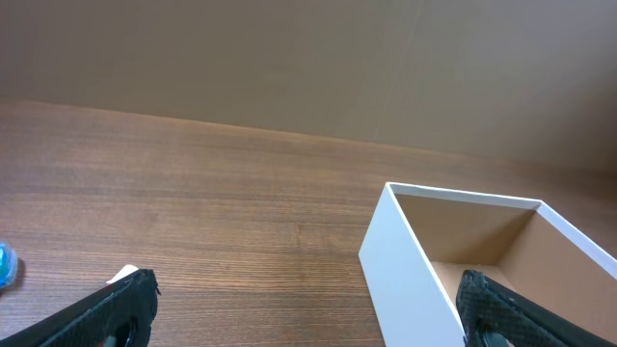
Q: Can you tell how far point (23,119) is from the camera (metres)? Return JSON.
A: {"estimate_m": 0.48}
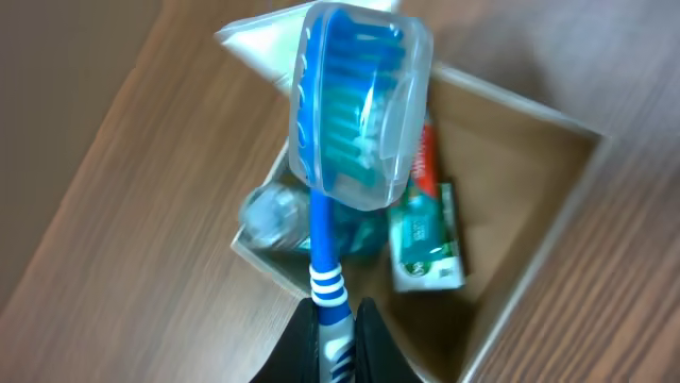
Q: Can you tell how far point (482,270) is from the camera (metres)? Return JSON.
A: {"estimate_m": 0.30}
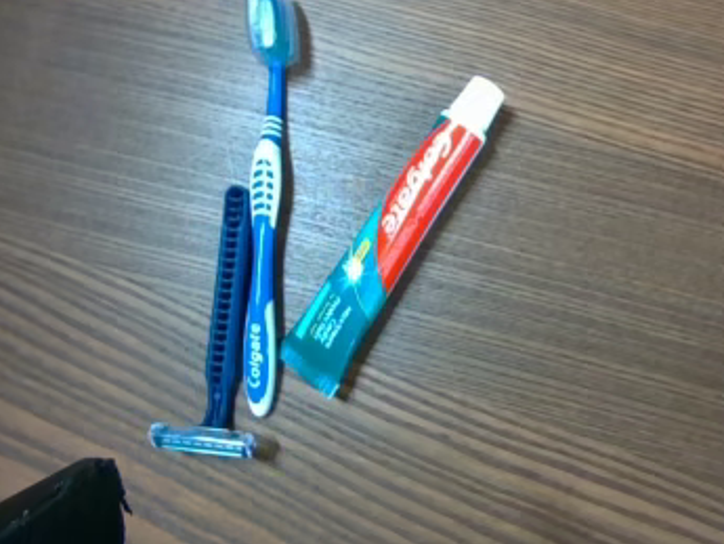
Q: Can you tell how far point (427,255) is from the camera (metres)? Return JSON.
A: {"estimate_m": 0.29}
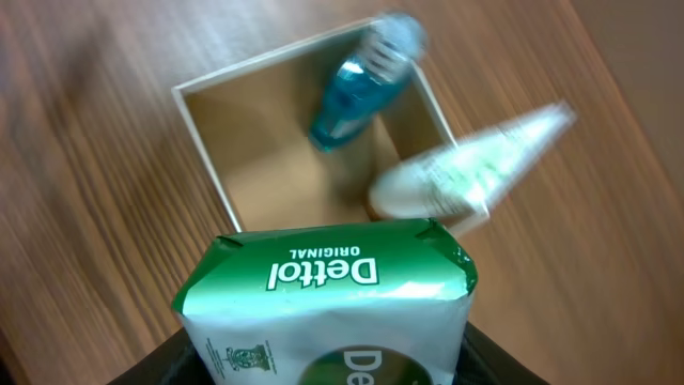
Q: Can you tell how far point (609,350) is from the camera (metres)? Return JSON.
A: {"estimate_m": 0.41}
